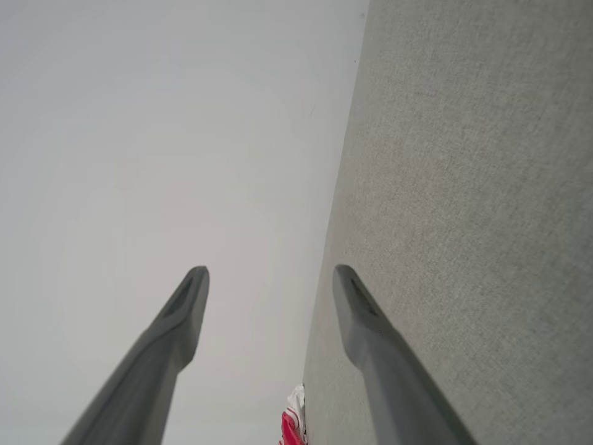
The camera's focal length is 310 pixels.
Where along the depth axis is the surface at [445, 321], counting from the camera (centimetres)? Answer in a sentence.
The surface at [445, 321] lies at roughly 19.8 centimetres from the camera.
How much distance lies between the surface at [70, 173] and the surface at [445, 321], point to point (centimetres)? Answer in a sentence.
A string stretched from the surface at [70, 173] to the surface at [445, 321] would measure 67.3 centimetres.
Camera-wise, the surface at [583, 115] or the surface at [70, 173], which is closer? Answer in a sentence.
Of the surface at [583, 115] and the surface at [70, 173], the lower depth value goes to the surface at [583, 115].
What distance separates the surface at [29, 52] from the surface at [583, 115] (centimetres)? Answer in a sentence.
The Euclidean distance from the surface at [29, 52] to the surface at [583, 115] measures 70.5 centimetres.
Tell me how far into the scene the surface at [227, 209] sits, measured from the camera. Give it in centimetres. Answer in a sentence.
The surface at [227, 209] is at a depth of 64.9 centimetres.
